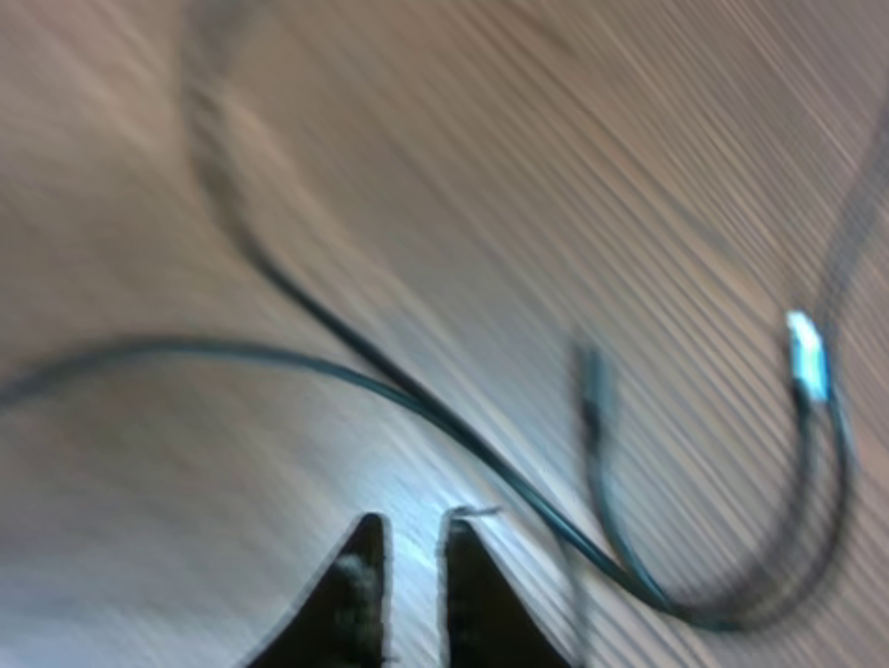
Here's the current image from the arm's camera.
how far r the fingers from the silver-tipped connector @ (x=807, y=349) 240 millimeters
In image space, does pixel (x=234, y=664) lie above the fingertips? no
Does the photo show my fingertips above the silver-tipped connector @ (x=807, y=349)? no
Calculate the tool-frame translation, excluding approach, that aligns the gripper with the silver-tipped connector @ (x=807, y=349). right by 168 millimeters, then down by 51 millimeters
